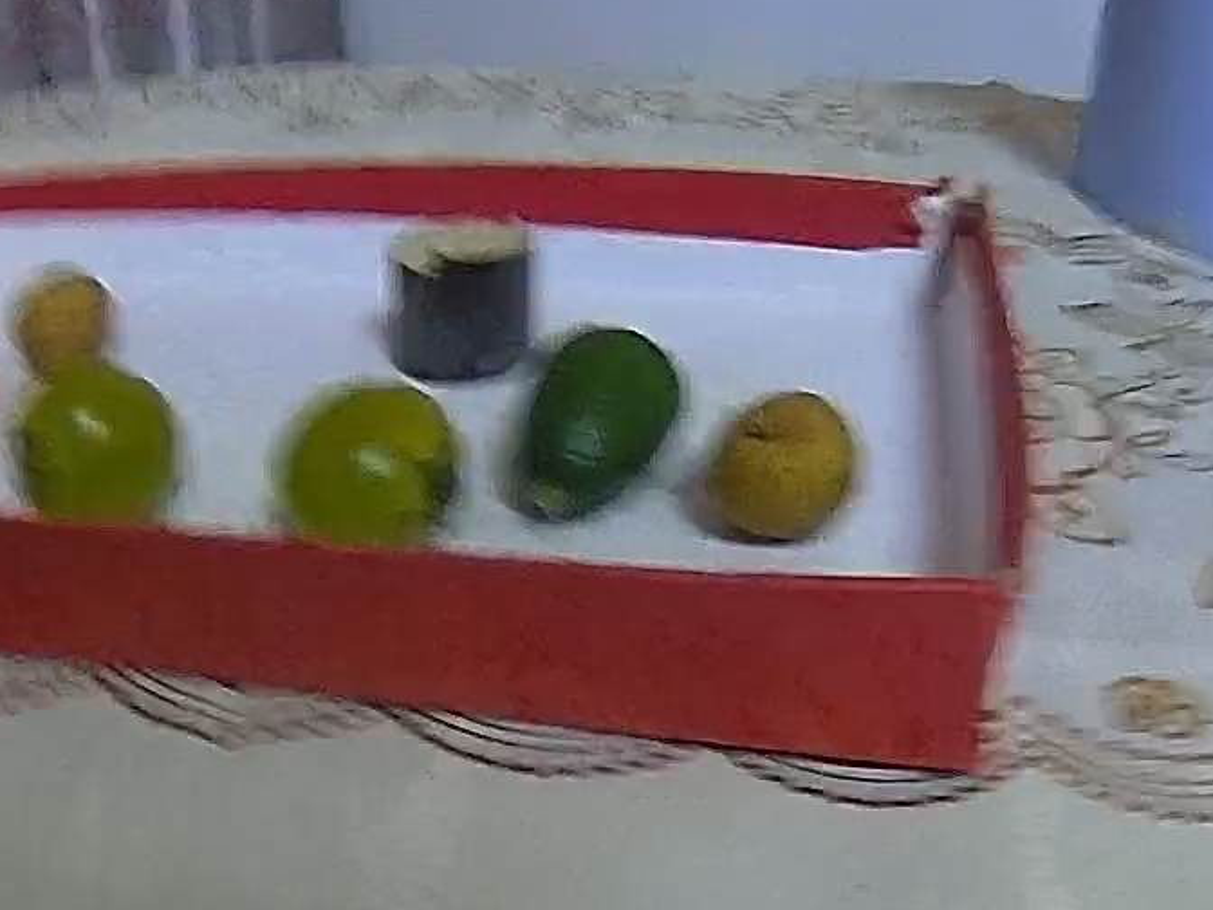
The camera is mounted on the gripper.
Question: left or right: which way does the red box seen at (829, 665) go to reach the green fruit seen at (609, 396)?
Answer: left

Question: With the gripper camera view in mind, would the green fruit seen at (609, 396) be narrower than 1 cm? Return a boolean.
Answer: false

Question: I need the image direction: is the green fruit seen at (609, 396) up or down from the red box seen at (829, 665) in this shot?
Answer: up

